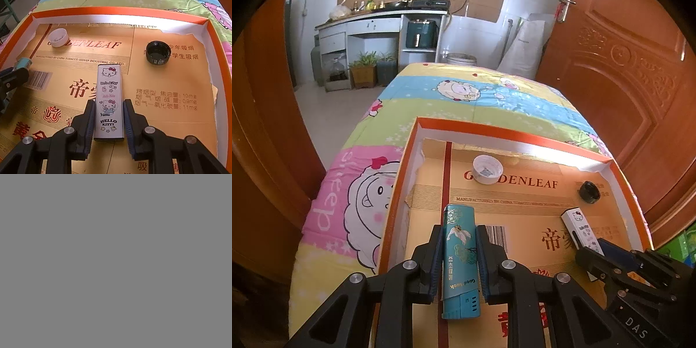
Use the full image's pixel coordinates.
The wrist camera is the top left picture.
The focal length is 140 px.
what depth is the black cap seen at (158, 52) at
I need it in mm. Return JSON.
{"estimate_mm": 162}
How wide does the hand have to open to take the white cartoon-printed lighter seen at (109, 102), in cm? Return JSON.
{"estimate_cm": 2.4}
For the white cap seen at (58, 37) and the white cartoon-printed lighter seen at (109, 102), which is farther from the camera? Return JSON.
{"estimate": "white cap"}
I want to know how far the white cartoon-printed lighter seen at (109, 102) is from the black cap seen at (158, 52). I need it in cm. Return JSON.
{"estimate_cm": 8.7}
